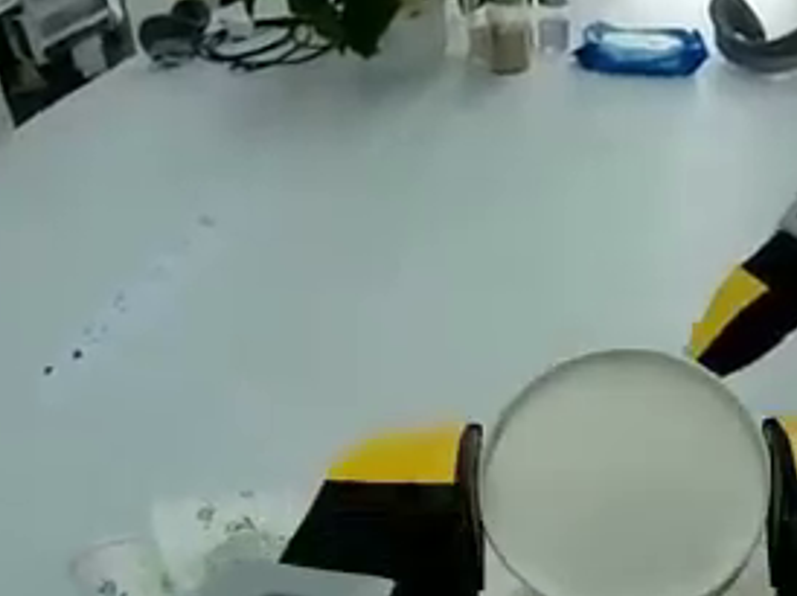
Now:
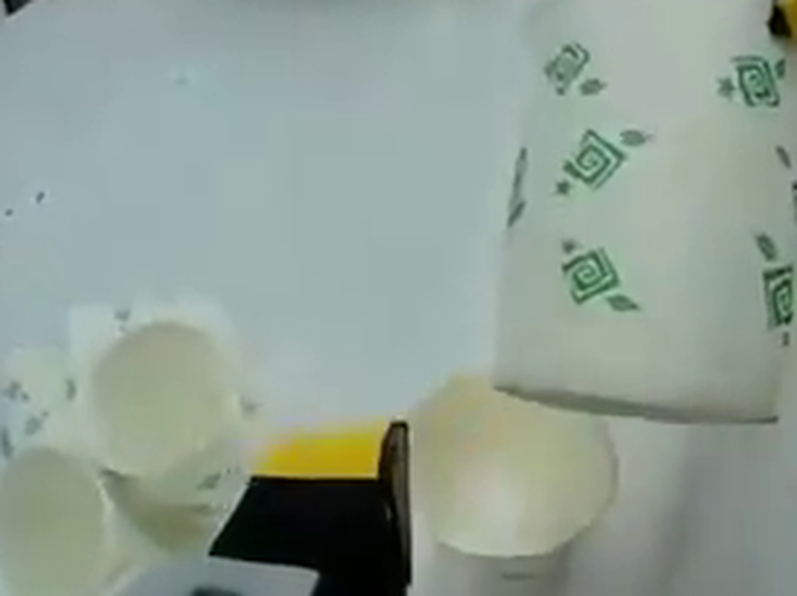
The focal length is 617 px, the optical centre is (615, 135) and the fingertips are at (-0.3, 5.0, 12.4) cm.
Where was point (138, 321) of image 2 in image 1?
[223, 519]
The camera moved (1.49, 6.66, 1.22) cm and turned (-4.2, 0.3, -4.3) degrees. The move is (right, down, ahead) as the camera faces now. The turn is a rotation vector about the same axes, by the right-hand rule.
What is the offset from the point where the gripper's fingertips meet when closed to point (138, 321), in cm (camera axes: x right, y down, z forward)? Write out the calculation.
Same point in image 1: (223, 519)
Lens distortion: too large to triangulate
Estimated depth ~ 21.2 cm
Right of the camera ~ -22.1 cm
Down from the camera ~ 8.6 cm
From the fingertips = (right, down, depth) - fingertips = (-22.1, 8.6, 21.2) - (-0.3, 5.0, 12.4) = (-21.8, 3.6, 8.8) cm
Is that point where the fingertips would close? no
